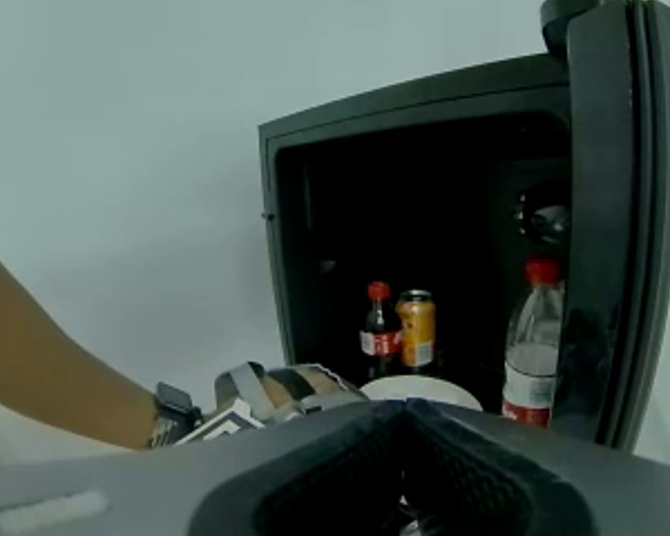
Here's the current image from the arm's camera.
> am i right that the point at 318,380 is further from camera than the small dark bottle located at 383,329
no
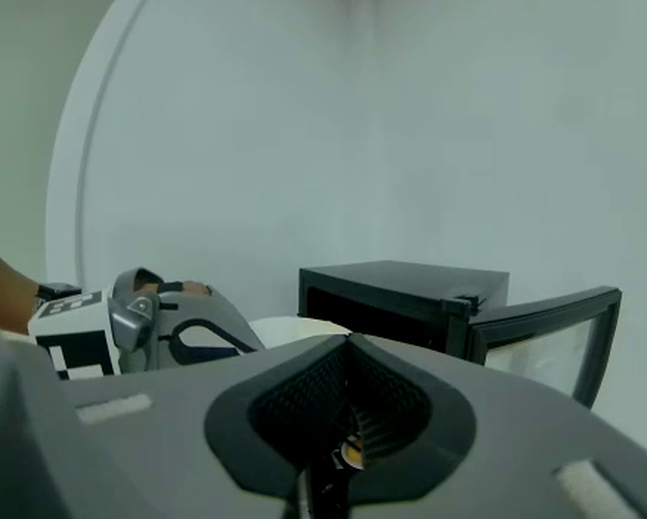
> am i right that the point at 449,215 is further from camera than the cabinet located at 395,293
yes
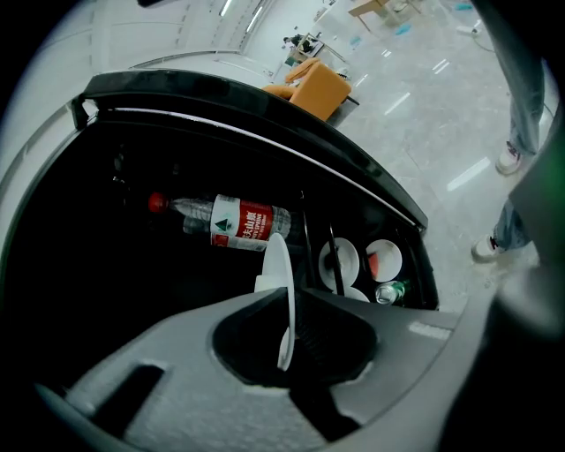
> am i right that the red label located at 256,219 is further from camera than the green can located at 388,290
no
